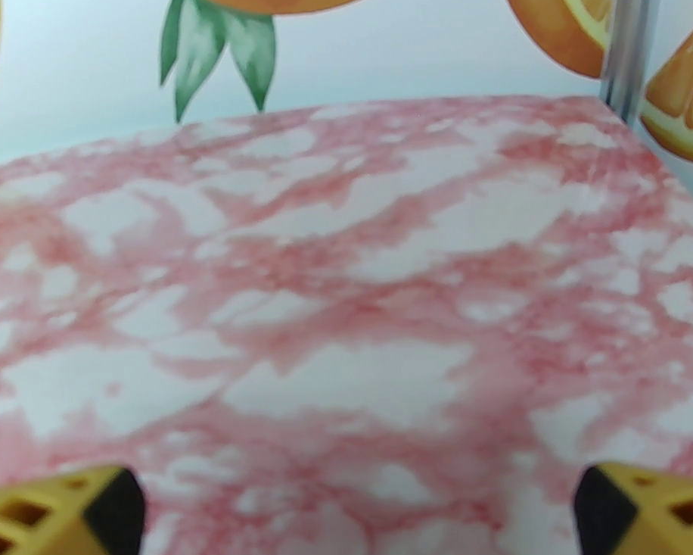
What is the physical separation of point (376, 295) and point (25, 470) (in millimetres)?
201

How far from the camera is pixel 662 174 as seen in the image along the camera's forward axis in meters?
0.325

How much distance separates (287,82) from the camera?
41.7 cm

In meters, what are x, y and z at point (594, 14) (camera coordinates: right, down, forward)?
(0.230, -0.244, 0.378)

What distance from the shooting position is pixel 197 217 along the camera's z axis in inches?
12.28

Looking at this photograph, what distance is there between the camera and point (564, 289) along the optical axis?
252 millimetres

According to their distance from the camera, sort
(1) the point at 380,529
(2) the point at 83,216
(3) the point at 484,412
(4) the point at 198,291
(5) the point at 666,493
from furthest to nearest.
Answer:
(2) the point at 83,216
(4) the point at 198,291
(3) the point at 484,412
(1) the point at 380,529
(5) the point at 666,493

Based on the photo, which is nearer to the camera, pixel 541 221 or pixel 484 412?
pixel 484 412

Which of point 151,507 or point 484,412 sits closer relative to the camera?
point 151,507

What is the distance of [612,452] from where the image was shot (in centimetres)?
18.4

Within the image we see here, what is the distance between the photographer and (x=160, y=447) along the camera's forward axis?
0.200 m

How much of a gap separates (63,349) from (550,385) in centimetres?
24.8

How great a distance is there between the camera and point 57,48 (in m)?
0.366

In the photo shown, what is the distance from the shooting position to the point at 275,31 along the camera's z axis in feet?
1.265

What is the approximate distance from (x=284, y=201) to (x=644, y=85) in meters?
0.364

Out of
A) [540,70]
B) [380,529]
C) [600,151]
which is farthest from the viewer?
[540,70]

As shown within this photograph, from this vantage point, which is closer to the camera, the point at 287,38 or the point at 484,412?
the point at 484,412

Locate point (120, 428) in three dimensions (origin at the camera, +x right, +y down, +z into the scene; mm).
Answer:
(-104, 70, 207)

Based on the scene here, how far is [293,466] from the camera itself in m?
0.194

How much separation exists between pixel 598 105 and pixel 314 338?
1.153 ft

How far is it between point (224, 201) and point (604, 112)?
33.5 cm

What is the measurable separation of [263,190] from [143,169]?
4.37 inches

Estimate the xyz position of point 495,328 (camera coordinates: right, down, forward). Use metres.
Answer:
(0.072, 0.025, 0.238)
